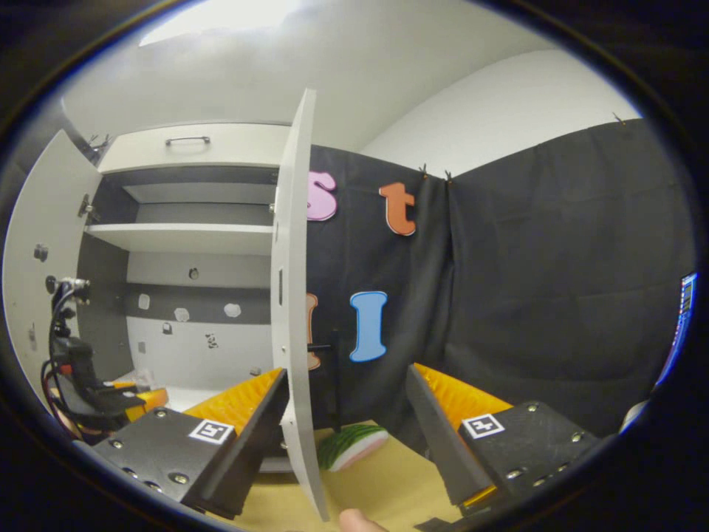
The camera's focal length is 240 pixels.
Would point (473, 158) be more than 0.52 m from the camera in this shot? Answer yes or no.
yes

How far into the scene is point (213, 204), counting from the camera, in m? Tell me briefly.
Point (213, 204) sits about 0.613 m away.

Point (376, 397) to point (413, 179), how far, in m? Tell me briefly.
Just about 1.142 m.

